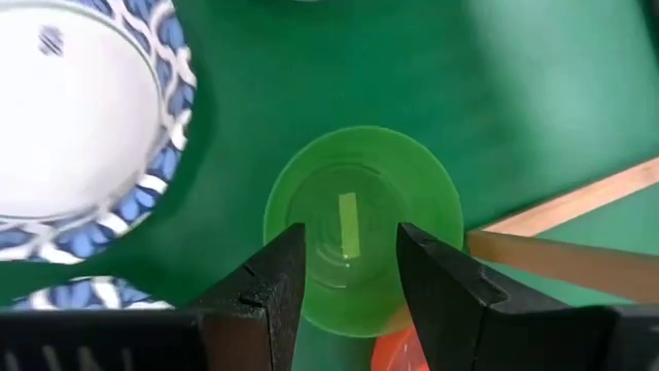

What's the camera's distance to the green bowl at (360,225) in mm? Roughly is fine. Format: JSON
{"estimate_mm": 234}

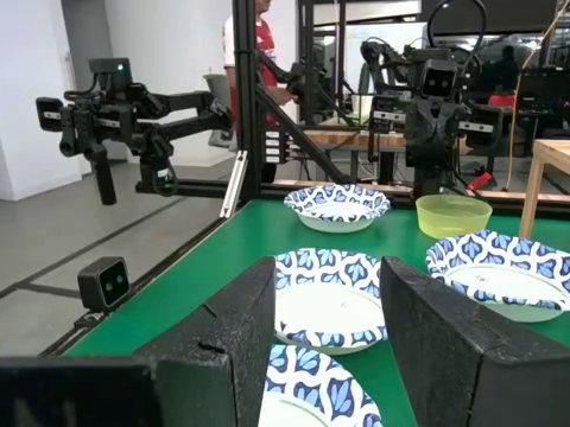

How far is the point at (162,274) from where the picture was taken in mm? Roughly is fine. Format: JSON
{"estimate_mm": 524}

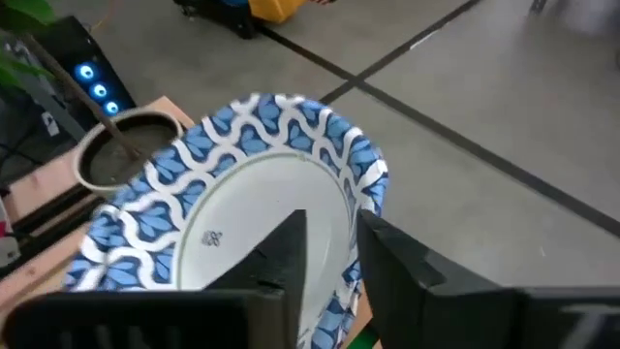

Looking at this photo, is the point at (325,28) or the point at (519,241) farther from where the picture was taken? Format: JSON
{"estimate": "point at (325,28)"}

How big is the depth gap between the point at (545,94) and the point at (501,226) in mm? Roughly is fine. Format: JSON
{"estimate_mm": 387}

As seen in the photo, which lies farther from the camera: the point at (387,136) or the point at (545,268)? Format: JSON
{"estimate": "point at (387,136)"}

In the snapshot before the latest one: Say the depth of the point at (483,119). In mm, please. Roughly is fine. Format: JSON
{"estimate_mm": 540}

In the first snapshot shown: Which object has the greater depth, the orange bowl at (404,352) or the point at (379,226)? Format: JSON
{"estimate": "point at (379,226)"}

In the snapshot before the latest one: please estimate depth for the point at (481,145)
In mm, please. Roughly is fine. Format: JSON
{"estimate_mm": 552}

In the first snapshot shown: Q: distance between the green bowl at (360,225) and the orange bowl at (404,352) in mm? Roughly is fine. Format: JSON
{"estimate_mm": 83}

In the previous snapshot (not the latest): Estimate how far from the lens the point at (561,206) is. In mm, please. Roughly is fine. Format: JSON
{"estimate_mm": 711}

